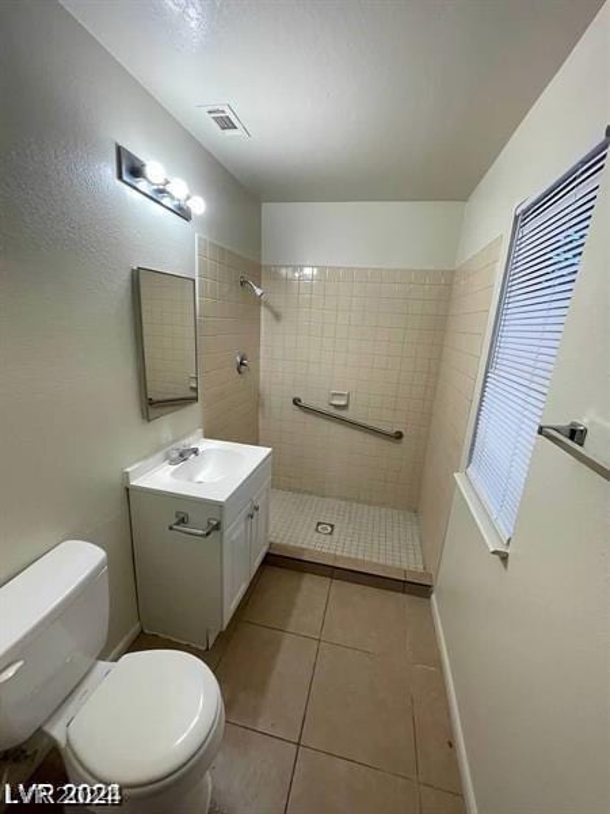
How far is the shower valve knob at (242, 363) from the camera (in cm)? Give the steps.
Endpoints: (241, 352), (241, 375)
Actual span: about 16.5 cm
Apparent span = 375 - 352 = 23 px
Focal length: about 320 px
Distance = focal length * actual span / apparent span = 320 * 16.5 / 23 = 229.6 cm
